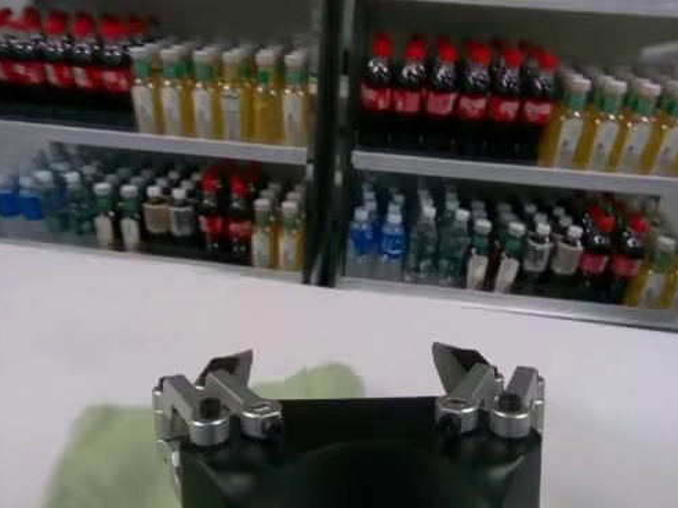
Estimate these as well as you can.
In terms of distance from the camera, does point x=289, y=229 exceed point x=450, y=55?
yes
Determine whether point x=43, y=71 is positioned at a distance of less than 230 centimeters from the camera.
yes
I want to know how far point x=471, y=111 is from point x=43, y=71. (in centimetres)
103.0 centimeters
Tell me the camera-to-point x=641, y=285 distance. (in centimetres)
114.6 centimeters
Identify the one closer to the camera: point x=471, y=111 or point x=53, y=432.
point x=53, y=432
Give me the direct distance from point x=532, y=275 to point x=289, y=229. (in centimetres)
63.7 centimeters
